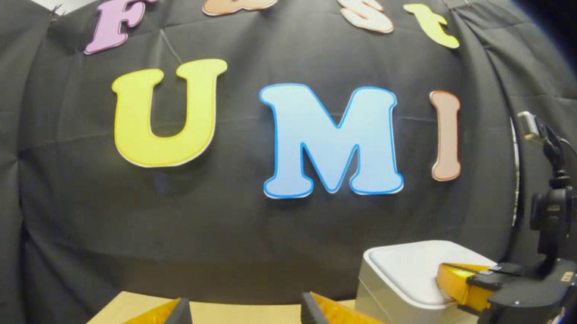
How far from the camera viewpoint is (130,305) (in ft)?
1.583

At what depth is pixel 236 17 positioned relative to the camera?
610 millimetres

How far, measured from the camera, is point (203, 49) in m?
0.607

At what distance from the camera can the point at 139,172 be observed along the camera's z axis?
22.28 inches

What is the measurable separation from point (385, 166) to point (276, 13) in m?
0.579

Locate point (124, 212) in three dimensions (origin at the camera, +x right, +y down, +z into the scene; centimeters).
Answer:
(-45.5, 15.0, 54.9)

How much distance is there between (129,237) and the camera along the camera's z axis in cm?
54.4

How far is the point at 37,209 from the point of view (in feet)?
1.619

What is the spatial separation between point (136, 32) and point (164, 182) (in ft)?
1.975

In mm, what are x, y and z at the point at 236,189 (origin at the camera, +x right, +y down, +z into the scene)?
(-131, 79, 596)

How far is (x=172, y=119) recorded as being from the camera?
1.922ft

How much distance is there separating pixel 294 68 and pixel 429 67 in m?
0.393

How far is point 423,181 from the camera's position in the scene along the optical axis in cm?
56.6

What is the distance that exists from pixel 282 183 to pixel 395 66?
1.592ft

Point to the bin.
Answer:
(402, 285)
